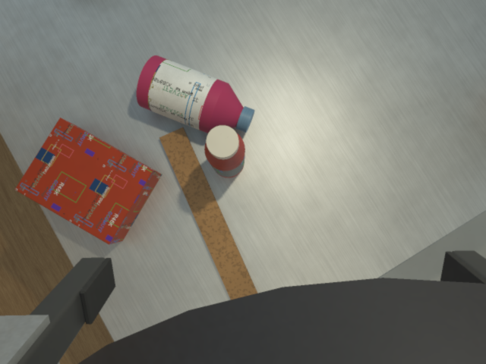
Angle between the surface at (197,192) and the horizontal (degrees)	0°
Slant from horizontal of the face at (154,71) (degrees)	8°
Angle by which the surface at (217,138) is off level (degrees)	0°
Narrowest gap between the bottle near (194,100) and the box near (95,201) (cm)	6.1 centimeters
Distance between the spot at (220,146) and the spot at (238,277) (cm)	19.1 centimeters
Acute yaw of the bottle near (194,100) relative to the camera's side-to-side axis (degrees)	22°
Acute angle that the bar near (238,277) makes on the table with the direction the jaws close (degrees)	67°
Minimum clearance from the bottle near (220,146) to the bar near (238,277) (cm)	1.4 centimeters
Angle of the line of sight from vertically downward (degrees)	5°
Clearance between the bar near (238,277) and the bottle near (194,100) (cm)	0.9 centimeters
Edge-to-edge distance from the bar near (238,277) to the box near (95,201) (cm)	1.7 centimeters
